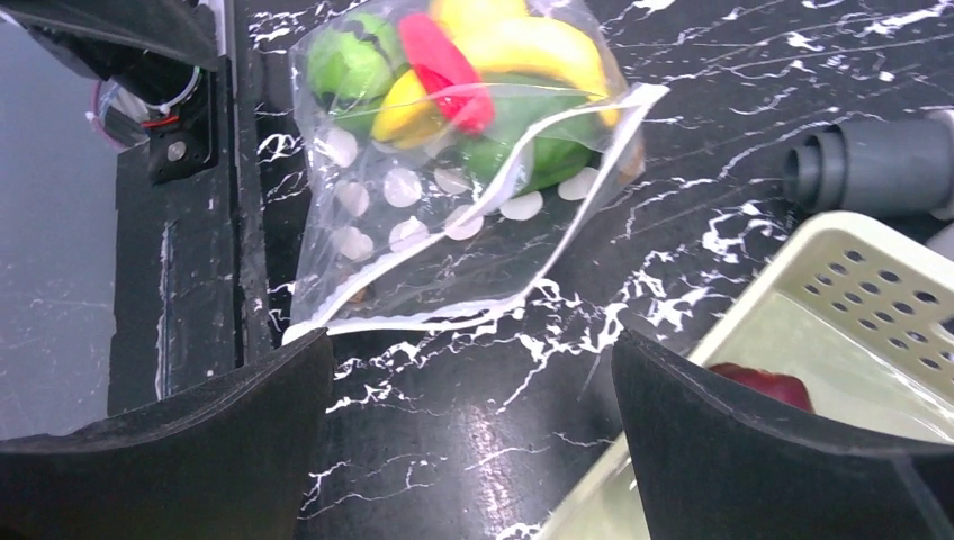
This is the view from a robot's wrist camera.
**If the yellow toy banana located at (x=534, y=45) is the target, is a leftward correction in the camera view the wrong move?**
Yes.

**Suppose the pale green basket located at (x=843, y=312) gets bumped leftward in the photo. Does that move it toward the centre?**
Yes.

